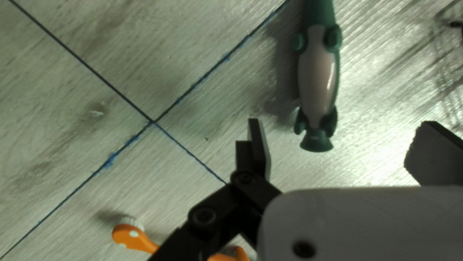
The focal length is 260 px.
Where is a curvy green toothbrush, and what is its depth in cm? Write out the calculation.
Position in the image: (317, 42)
Edge pixels: (297, 76), (339, 76)
Apparent span = 339 - 297 = 42 px
Real span: about 2.4 cm
Depth = focal length * real span / apparent span = 260 * 2.4 / 42 = 14.9 cm
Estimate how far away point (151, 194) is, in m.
0.180
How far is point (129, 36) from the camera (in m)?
0.135
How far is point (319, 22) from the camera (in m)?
0.146
